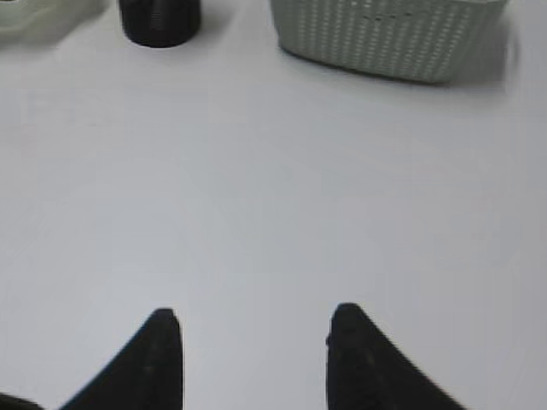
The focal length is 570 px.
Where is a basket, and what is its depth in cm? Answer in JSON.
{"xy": [392, 20], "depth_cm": 45.9}
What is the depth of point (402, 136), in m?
0.47
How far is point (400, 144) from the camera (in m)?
0.47
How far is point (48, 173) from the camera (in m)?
0.44
